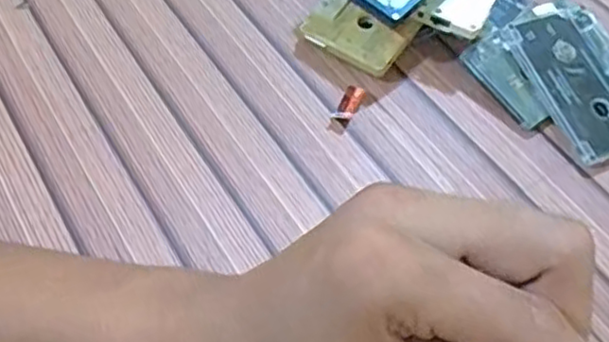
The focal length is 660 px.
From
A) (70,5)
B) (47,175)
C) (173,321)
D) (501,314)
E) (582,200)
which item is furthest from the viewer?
(70,5)

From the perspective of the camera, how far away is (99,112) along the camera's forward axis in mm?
396

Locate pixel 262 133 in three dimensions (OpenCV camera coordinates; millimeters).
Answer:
(-26, -23, 398)

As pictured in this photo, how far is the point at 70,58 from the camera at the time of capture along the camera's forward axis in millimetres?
421

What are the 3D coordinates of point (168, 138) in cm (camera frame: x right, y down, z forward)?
(-8.2, -2.0, 39.2)

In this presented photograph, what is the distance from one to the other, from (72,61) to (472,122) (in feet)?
0.851

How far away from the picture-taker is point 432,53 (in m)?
0.451

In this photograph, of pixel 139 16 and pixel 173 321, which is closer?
pixel 173 321

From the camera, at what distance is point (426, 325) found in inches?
7.06

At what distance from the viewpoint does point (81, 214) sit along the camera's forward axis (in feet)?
1.149

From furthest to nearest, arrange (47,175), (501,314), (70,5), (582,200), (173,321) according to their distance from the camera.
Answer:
(70,5) → (582,200) → (47,175) → (173,321) → (501,314)

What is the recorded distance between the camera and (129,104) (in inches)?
15.76

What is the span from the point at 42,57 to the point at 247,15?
143 millimetres

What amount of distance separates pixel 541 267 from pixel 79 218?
243mm

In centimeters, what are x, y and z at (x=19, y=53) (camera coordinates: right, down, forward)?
(-18.6, -7.6, 41.2)

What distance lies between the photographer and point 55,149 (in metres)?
0.375

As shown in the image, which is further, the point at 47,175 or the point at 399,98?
the point at 399,98

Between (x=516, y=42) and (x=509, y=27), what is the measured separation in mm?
11

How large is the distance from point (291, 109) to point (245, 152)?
4.4 centimetres

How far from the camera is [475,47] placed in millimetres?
435

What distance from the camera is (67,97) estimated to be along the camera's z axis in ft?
1.311

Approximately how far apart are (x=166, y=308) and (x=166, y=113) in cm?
19.5

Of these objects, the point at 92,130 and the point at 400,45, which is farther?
the point at 400,45
